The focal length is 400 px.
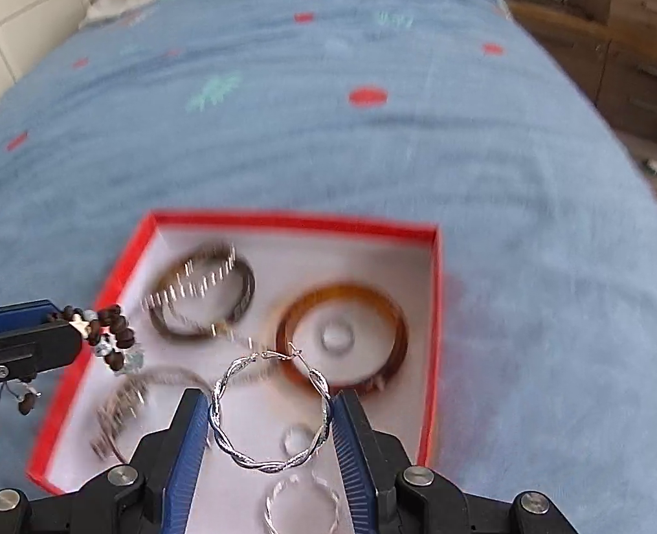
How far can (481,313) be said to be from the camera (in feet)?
0.756

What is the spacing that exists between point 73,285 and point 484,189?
13.40 inches

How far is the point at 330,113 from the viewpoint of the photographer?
40.1cm

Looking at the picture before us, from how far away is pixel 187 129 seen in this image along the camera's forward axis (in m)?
0.409

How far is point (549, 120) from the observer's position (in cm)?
38.6

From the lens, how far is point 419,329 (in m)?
0.224

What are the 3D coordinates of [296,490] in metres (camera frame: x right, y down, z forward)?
(-0.014, 0.114, 0.182)

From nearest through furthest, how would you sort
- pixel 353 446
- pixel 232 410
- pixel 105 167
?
pixel 353 446
pixel 232 410
pixel 105 167

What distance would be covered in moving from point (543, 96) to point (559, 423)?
42.4 centimetres

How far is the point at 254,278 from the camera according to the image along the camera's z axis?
260 millimetres

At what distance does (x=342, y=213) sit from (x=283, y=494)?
19.9 cm

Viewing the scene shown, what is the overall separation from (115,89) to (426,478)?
0.677 metres

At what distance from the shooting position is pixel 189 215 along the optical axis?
0.874 ft

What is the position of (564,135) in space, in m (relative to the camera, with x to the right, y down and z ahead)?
(0.260, -0.145, 0.364)

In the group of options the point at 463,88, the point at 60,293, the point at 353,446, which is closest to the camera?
the point at 353,446

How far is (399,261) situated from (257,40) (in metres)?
0.539

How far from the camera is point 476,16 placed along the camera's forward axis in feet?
2.268

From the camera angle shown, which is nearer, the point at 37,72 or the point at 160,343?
the point at 160,343

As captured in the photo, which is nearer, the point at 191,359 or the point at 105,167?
the point at 191,359

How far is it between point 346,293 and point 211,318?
0.290ft

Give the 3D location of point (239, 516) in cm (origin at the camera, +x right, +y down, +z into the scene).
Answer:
(-4.3, 12.9, 17.4)

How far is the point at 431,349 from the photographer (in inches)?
7.76

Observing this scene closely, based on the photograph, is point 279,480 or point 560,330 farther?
point 560,330
